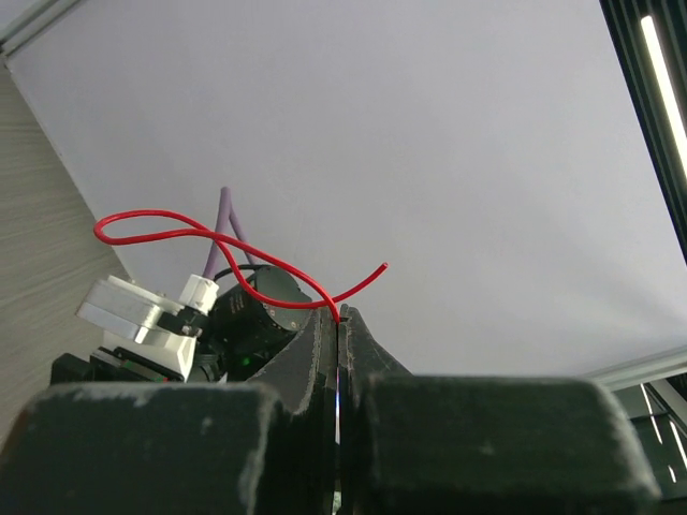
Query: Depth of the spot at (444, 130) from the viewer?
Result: about 0.70 m
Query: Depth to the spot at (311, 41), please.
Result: about 0.69 m
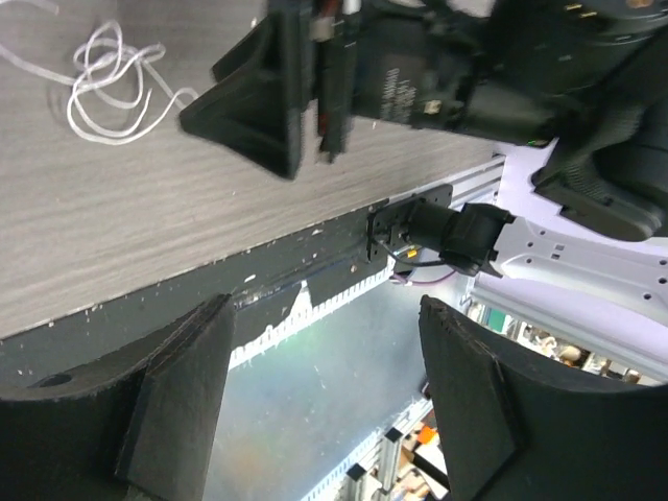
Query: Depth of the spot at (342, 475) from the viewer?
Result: about 0.72 m
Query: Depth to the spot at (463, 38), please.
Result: about 0.18 m
